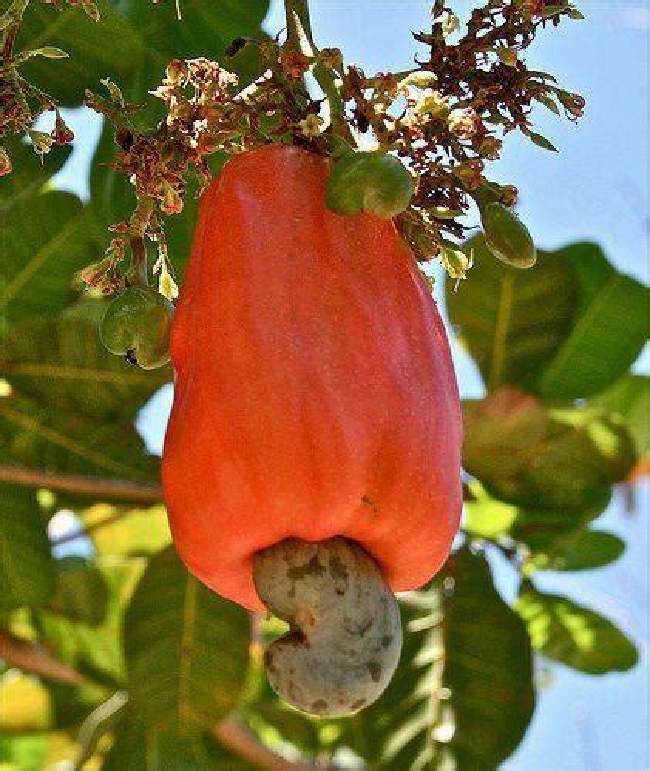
For the shaded underside of leaf seen at 184,648 versus the small green fruit seen at 369,185, closer to the camera is the small green fruit.
The straight-line distance between the red cashew apple seen at 311,423 and the shaded underside of leaf seen at 184,648 is 30.6 cm.
For the spot at 357,347 versus the spot at 443,600, the deeper object is the spot at 443,600.
The camera sees the cashew nut seen at 328,625 at a depth of 42.0 cm.
Between the small green fruit seen at 369,185 and the cashew nut seen at 328,625, the distance is 7.6 cm.
The spot at 357,347 and the spot at 443,600 sit about 30.7 cm from each other.
